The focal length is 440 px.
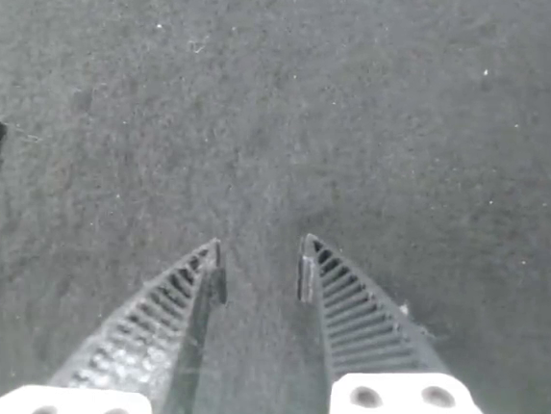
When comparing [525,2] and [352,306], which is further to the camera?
[525,2]

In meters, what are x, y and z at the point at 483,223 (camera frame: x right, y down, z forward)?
(0.068, 0.005, 0.145)

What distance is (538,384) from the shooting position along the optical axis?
13.4 centimetres

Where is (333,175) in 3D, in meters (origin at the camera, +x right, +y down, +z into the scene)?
(0.020, -0.011, 0.154)

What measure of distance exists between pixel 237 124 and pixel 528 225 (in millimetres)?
104

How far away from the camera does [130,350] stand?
8.7cm

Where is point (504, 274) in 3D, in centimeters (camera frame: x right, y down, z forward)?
(7.2, 2.1, 14.1)

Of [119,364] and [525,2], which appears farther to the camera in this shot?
[525,2]

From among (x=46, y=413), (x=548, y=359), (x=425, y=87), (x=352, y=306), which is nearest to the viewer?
(x=46, y=413)

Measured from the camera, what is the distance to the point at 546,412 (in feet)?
0.436

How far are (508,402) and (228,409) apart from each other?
87mm

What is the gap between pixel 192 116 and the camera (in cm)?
16.6

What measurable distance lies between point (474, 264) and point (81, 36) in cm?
17.4

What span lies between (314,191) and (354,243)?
23 millimetres

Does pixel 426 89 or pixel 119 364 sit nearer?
pixel 119 364

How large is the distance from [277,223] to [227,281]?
2.7 centimetres

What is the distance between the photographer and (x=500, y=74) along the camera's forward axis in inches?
6.02

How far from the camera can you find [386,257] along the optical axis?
5.78 inches

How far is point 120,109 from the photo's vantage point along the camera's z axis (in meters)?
0.171

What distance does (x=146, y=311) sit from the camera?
0.322ft

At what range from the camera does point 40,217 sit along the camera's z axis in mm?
167

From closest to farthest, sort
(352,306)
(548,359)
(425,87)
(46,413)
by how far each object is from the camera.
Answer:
(46,413), (352,306), (548,359), (425,87)

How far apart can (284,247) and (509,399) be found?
82mm
